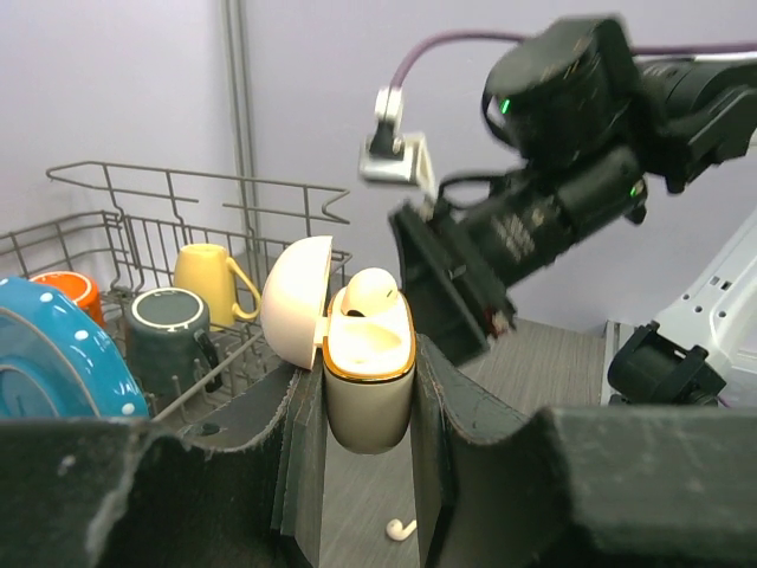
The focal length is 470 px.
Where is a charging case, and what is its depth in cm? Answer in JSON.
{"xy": [369, 352], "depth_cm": 10.7}
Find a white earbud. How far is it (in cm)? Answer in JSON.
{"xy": [398, 533], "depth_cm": 40.1}
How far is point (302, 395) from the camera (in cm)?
9.3
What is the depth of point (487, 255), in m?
0.28
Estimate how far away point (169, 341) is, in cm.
46.8
